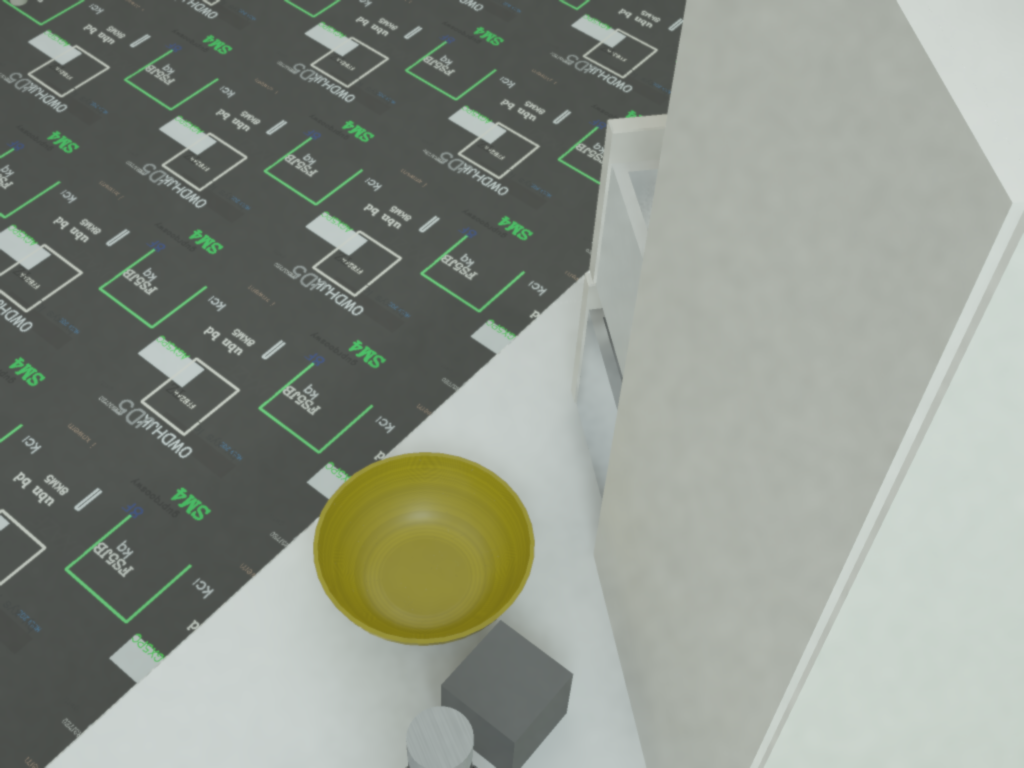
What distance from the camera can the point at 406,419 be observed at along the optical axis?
1737 millimetres

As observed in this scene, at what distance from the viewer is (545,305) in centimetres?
186.8

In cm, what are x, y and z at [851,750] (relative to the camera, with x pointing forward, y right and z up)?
(59.8, 15.2, -16.4)

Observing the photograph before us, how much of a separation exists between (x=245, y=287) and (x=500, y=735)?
3.916 feet

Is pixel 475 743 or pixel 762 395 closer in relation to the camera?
pixel 762 395

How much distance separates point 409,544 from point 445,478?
0.169 ft

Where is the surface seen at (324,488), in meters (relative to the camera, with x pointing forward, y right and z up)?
(1.667, -0.234, -0.131)

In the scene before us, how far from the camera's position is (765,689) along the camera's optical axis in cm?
56.6

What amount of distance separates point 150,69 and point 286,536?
3.016 feet

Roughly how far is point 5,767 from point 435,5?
1.414 m

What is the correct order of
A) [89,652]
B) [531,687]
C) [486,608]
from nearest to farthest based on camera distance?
[531,687]
[486,608]
[89,652]

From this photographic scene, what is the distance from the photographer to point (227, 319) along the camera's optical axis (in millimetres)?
1830

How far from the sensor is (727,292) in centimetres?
55.3

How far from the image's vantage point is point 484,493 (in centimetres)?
91.0

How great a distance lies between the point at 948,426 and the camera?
0.392 meters

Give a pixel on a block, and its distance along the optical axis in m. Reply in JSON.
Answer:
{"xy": [508, 696], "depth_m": 0.793}

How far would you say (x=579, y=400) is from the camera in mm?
978

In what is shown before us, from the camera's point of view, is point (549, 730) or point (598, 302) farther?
point (598, 302)
